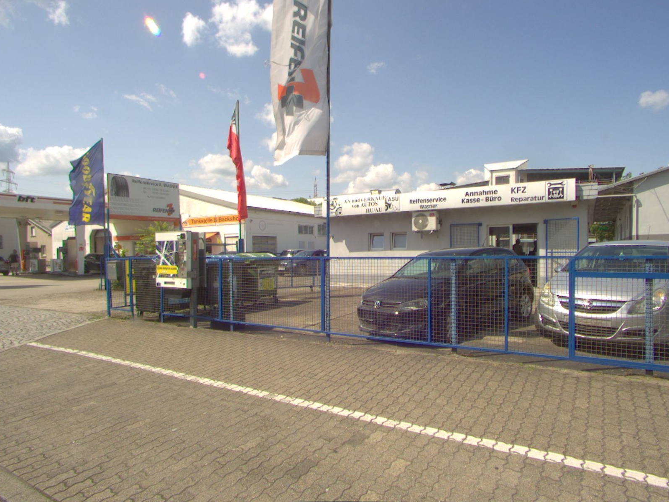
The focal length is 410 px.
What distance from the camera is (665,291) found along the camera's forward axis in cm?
419

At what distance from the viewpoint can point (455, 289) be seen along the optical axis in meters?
5.21

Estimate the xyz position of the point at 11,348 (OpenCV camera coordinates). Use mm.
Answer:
(-5143, 1490, 6612)

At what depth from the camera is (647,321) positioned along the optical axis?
4.84m

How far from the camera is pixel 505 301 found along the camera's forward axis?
4.78m

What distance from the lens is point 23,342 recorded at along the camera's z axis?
695 cm

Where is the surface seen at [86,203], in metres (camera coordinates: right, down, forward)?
(-10.08, -1.84, 16.95)

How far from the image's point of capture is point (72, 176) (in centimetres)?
1684

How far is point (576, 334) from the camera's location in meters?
4.49

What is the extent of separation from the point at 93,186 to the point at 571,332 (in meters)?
18.0

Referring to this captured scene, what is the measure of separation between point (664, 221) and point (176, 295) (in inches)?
1224

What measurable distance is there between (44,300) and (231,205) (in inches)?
725

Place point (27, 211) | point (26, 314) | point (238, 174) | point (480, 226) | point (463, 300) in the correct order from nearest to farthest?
point (463, 300) → point (26, 314) → point (238, 174) → point (480, 226) → point (27, 211)

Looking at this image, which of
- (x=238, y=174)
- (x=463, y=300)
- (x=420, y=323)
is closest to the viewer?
(x=463, y=300)

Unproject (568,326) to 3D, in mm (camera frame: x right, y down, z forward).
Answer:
(3194, 997, 5522)

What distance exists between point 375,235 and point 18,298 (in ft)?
41.5

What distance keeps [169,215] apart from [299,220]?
24.7m

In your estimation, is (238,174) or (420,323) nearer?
(420,323)

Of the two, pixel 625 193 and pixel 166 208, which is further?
pixel 625 193

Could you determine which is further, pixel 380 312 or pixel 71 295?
pixel 71 295

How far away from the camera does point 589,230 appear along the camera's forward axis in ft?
40.5

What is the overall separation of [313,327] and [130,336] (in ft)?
10.7

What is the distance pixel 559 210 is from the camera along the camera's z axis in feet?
42.0
